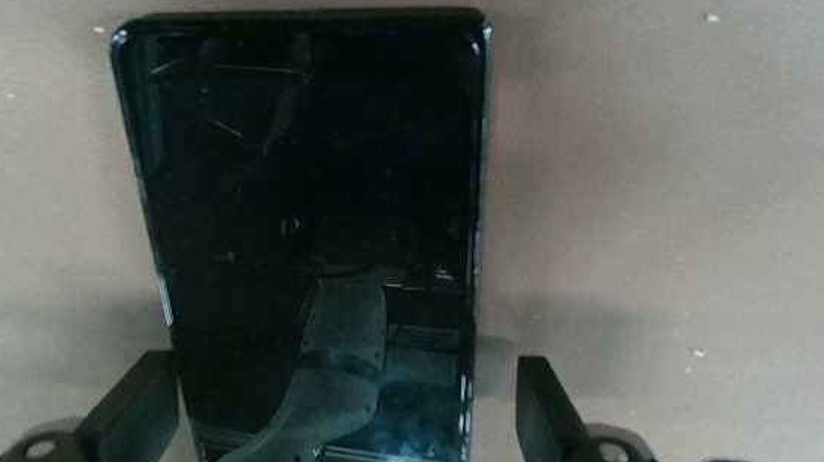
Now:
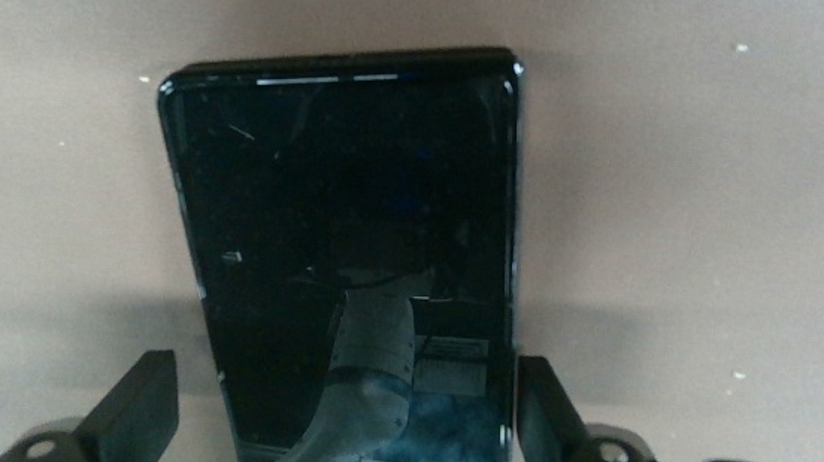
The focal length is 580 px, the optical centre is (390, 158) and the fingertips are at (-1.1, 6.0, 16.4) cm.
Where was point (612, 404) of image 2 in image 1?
[588, 396]
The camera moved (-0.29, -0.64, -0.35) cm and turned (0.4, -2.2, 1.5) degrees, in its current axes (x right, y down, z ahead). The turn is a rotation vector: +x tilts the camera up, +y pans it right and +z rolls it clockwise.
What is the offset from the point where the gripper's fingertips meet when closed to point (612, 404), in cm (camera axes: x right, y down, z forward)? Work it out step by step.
Match in image 1: (588, 396)
Lens distortion: small
With the camera's turn undone = (588, 396) rotated by (-0.4, 2.2, -1.5) degrees = (620, 399)
Disparity in x = 620 - 612 = 8 px, too small to triangulate
Depth ≈ 15.3 cm
Right of the camera = (x - centre x) * depth / focal length = (612 - 390) * 15.3 / 580 = 5.9 cm
Down from the camera = (y - centre y) * depth / focal length = (404 - 158) * 15.3 / 580 = 6.5 cm
Offset = (right, down, depth) - fingertips = (5.9, 6.5, 15.3) - (-1.1, 6.0, 16.4) = (7.0, 0.5, -1.1) cm
If I closed now, would that point be between the fingertips? no
